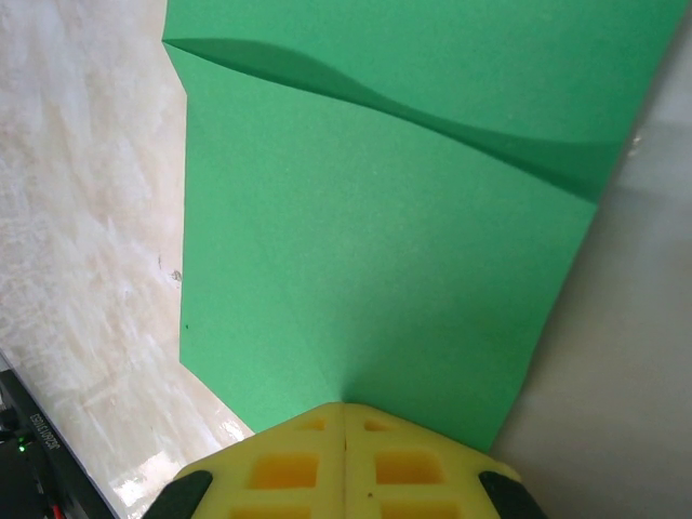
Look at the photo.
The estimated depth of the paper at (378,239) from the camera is 7.5 cm.
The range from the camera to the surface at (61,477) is 26.5 cm.
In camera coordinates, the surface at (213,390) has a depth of 12.8 cm.
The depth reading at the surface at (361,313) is 8.2 cm.
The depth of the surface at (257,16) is 8.1 cm.
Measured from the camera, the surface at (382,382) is 8.3 cm away.
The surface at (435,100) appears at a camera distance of 6.3 cm.
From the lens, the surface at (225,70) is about 9.0 cm away.
